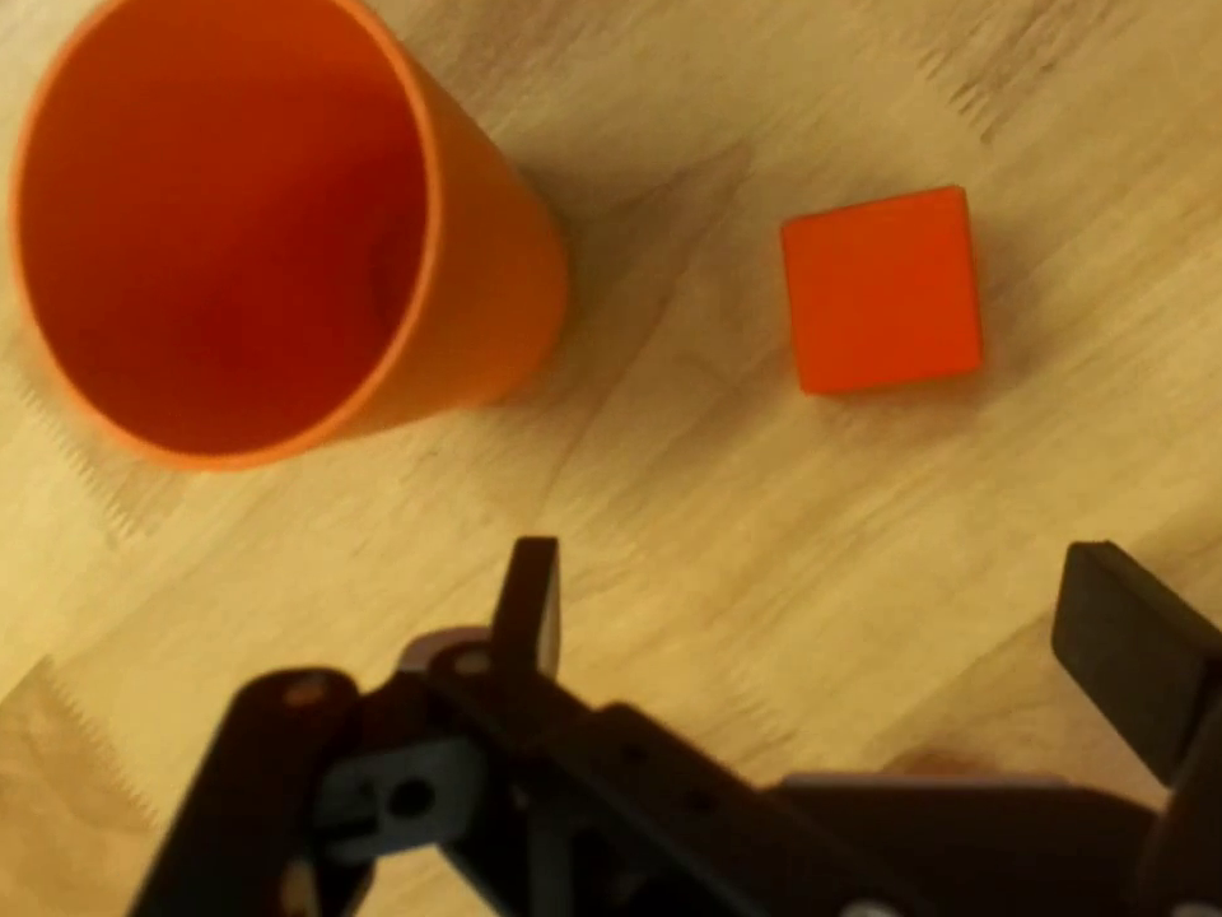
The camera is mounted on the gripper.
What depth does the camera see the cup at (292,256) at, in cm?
Approximately 19.0 centimetres.

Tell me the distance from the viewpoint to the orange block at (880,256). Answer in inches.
The orange block at (880,256) sits about 6.4 inches away.

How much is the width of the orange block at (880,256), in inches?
About 1.2 inches.

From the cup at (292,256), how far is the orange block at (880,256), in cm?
My estimate is 11.6 centimetres.

